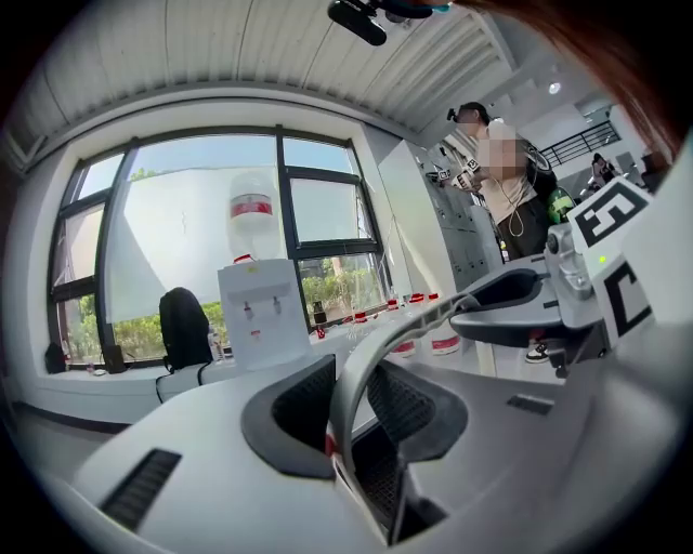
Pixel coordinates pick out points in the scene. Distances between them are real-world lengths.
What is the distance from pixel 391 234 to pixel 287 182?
3.598 feet

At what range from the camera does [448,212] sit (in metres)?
1.199

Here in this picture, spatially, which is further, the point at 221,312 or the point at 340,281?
the point at 340,281

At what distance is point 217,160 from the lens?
3.639 ft

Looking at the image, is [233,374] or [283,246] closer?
[233,374]

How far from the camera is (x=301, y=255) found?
130.7 centimetres

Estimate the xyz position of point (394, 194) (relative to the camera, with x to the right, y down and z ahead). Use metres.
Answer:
(0.442, -0.752, 1.410)

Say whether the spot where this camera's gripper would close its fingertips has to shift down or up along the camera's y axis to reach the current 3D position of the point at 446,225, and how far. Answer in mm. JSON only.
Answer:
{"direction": "up", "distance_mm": 436}

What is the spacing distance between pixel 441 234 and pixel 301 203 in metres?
1.215

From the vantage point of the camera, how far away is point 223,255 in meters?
1.070

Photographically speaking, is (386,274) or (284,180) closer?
(284,180)

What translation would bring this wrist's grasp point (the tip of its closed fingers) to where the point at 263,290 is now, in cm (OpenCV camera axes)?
(-32.4, 0.8, 46.6)

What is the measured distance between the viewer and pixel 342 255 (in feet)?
5.026

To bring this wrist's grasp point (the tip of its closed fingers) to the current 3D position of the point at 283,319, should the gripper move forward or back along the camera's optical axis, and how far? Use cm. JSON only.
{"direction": "forward", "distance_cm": 49.3}

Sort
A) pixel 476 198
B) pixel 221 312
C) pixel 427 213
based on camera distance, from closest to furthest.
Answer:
pixel 221 312 < pixel 427 213 < pixel 476 198

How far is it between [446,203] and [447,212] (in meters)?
0.097

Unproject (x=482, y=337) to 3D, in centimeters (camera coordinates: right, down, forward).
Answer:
(11.5, 5.4, 11.1)

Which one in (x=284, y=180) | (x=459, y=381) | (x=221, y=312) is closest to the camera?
(x=459, y=381)

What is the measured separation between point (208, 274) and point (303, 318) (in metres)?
0.944

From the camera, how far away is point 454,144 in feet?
13.809

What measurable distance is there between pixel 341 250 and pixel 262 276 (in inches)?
38.54

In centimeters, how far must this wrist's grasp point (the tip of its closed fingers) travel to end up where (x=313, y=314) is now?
119.7

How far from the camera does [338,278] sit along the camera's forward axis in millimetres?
1491

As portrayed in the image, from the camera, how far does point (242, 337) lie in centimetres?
52.3

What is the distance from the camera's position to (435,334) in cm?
87.5

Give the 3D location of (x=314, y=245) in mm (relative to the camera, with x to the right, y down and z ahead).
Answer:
(-281, -250, 1368)

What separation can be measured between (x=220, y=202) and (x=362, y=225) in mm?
1364
